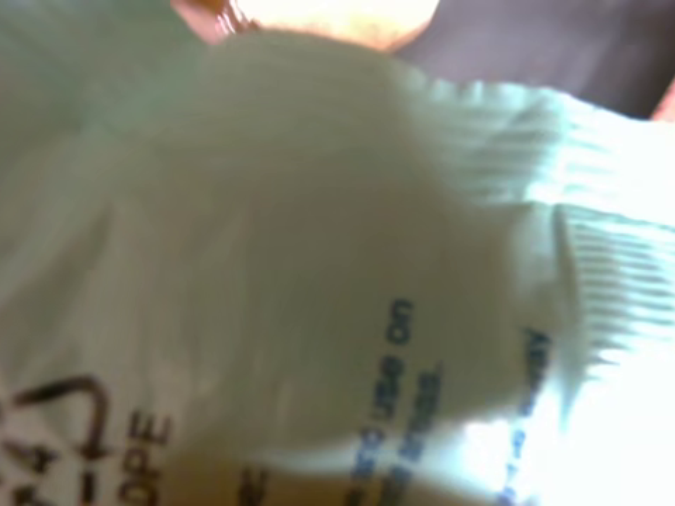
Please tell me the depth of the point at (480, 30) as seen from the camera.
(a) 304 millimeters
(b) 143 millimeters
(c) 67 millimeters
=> b
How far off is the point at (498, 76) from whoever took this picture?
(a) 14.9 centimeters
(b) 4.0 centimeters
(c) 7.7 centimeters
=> a
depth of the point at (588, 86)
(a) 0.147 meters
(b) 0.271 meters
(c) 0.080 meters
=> a
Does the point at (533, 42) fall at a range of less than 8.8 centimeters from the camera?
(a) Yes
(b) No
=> b
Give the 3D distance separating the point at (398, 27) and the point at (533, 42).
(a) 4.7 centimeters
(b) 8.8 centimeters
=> a
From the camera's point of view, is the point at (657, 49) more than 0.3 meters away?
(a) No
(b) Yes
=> a
